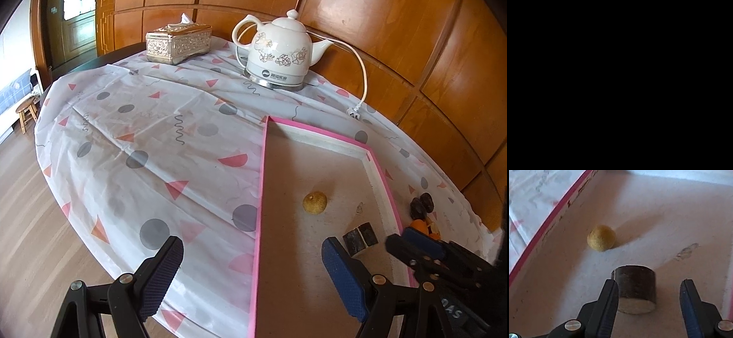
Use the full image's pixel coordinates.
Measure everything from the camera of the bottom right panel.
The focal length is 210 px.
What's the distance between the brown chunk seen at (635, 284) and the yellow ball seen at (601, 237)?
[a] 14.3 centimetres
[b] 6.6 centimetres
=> [b]
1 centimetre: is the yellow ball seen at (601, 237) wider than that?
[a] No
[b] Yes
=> [b]
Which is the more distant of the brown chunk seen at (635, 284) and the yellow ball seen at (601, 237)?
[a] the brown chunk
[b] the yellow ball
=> [b]
